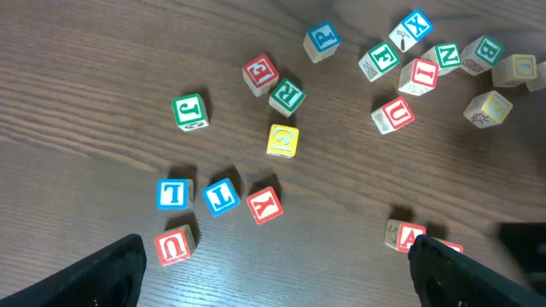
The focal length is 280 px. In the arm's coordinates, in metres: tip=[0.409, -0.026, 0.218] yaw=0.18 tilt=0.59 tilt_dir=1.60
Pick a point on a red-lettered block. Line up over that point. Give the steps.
Red-lettered block: pixel (264, 204)
Where the gripper would land: (254, 209)
Gap right in the picture ≈ 0.010 m
Gap up in the picture ≈ 0.005 m
Picture right, in the arm's axes = (cos(yaw), sin(yaw)) = (cos(0.18), sin(0.18)) = (0.984, 0.179)
Picture up, in the arm's axes = (-sin(yaw), cos(yaw)) = (-0.179, 0.984)
Move = gap right × picture right + gap up × picture up = 0.010 × (0.984, 0.179) + 0.005 × (-0.179, 0.984) = (0.009, 0.007) m
Target = tip + move = (0.409, -0.026) + (0.009, 0.007) = (0.418, -0.019) m
Distance to move = √(0.009² + 0.007²) = 0.011 m
Lined up to begin with (within 0.02 m)? 0.011 < 0.02, so yes
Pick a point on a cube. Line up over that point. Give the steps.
Cube: pixel (380, 60)
Where the gripper would land: (254, 209)
Gap right in the picture ≈ 0.138 m
Gap up in the picture ≈ 0.165 m
Picture right, in the arm's axes = (cos(yaw), sin(yaw)) = (cos(0.18), sin(0.18)) = (0.984, 0.179)
Picture up, in the arm's axes = (-sin(yaw), cos(yaw)) = (-0.179, 0.984)
Move = gap right × picture right + gap up × picture up = 0.138 × (0.984, 0.179) + 0.165 × (-0.179, 0.984) = (0.106, 0.187) m
Target = tip + move = (0.409, -0.026) + (0.106, 0.187) = (0.515, 0.161) m
Distance to move = √(0.106² + 0.187²) = 0.215 m
Lined up to begin with (within 0.02 m)? 0.215 ≥ 0.02, so no
